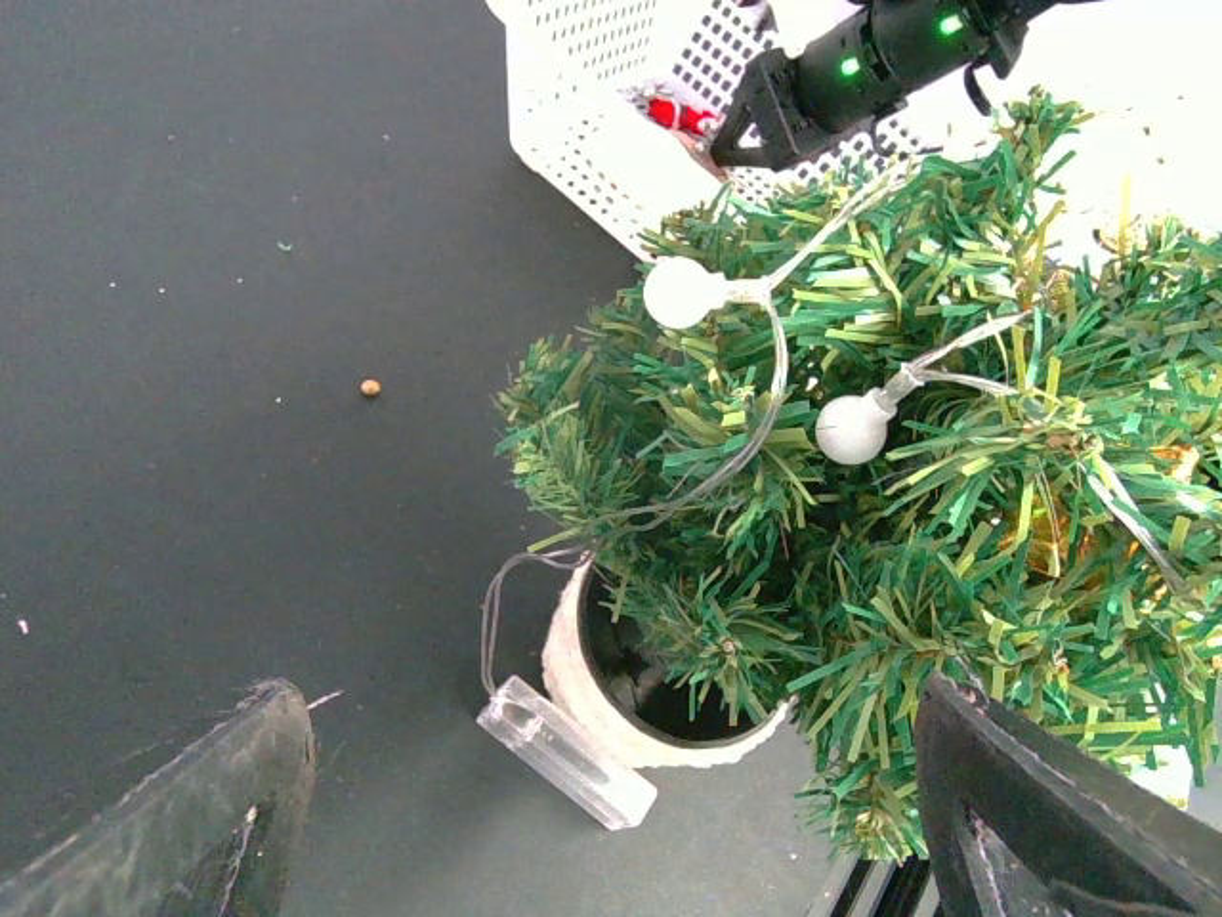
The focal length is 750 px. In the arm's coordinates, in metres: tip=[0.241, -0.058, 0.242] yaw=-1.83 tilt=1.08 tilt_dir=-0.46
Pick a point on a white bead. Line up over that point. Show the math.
White bead: pixel (850, 430)
Going straight down, the gripper lands at: (400, 879)
Gap right in the picture ≈ 0.056 m
Gap up in the picture ≈ 0.070 m
Picture right, in the arm's axes = (cos(yaw), sin(yaw)) = (cos(-1.83), sin(-1.83)) = (-0.256, -0.967)
Picture up, in the arm's axes = (-sin(yaw), cos(yaw)) = (0.967, -0.256)
Move = gap right × picture right + gap up × picture up = 0.056 × (-0.256, -0.967) + 0.070 × (0.967, -0.256) = (0.053, -0.072) m
Goal = tip + move = (0.241, -0.058) + (0.053, -0.072) = (0.294, -0.130) m
Distance to move = √(0.053² + (-0.072)²) = 0.089 m
Lined up before moving (within 0.02 m)? 0.089 ≥ 0.02, so no
